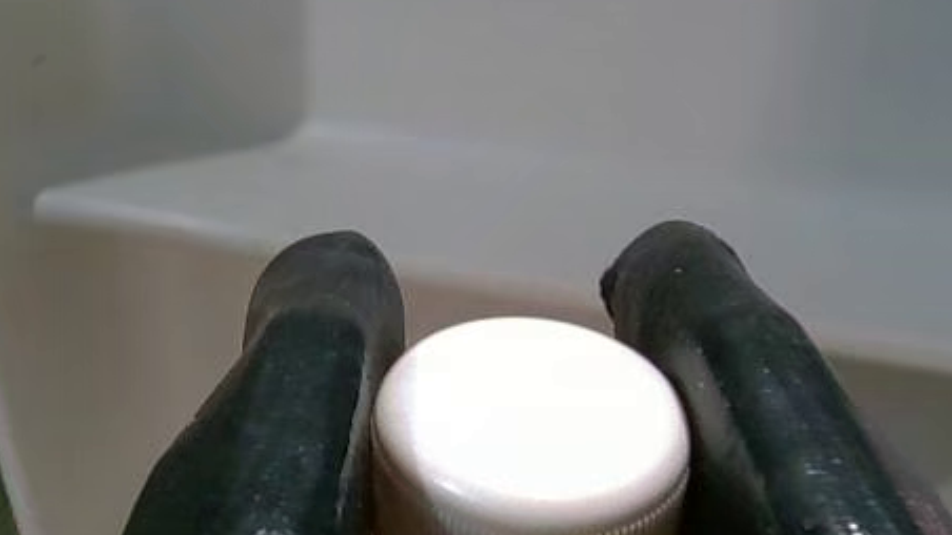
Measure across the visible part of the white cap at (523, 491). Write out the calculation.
True size ~ 2.4 cm
Edges: (375, 491), (681, 491)
Size in the image = 681 - 375 = 306 px
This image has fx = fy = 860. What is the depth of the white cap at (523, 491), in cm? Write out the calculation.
Depth = focal length * true size / size in the image = 860 * 2.4 / 306 = 6.7 cm
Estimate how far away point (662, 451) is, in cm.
6.7
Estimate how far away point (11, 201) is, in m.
0.278
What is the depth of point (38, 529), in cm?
34.2
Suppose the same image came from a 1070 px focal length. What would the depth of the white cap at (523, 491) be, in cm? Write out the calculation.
Depth = focal length * true size / size in the image = 1070 * 2.4 / 306 = 8.4 cm
